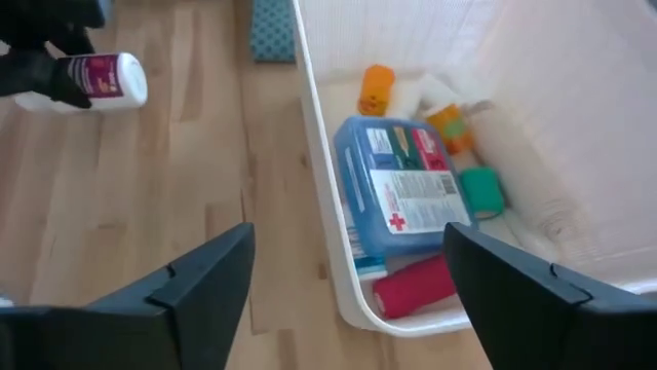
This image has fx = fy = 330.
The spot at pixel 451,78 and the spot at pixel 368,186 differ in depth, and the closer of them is the spot at pixel 368,186.
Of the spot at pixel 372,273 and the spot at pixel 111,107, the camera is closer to the spot at pixel 372,273.
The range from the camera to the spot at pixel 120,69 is 375 mm.
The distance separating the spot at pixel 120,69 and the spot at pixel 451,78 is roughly 436 mm.
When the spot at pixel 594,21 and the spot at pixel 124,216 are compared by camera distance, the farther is the spot at pixel 124,216.
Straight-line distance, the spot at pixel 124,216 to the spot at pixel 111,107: 134 mm.
